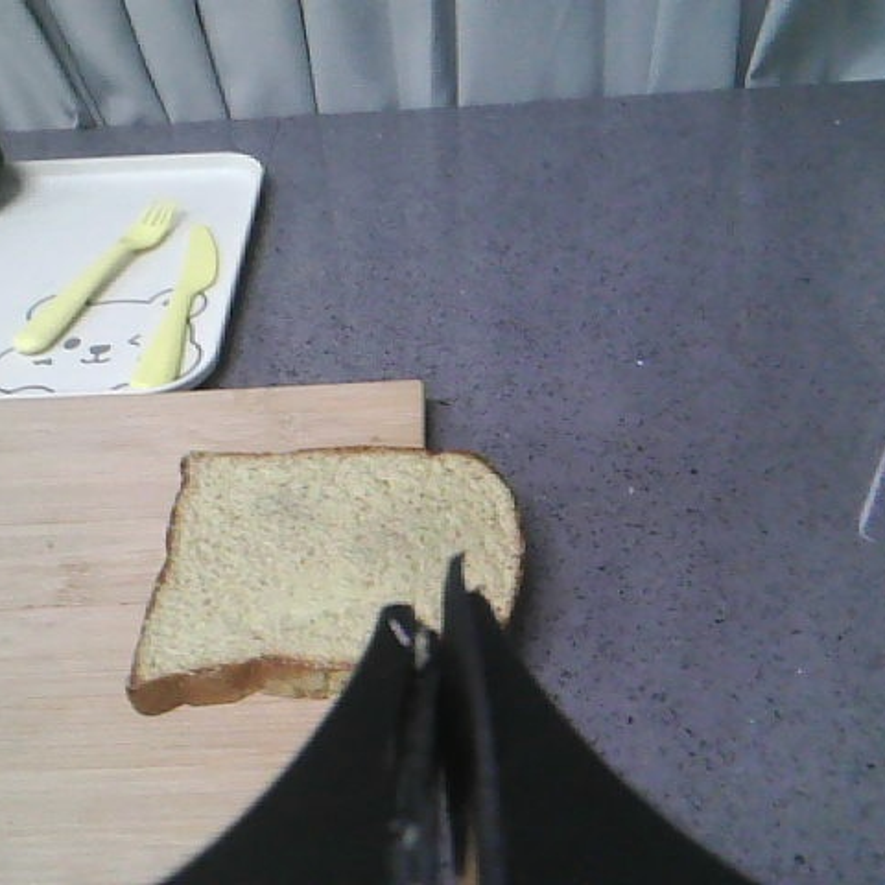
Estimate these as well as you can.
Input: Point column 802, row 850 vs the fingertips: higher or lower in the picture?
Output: Lower
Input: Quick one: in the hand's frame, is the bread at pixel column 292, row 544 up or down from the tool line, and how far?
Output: 10.1cm down
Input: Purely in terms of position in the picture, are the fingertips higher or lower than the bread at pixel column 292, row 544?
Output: Lower
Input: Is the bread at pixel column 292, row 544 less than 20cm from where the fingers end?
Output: No
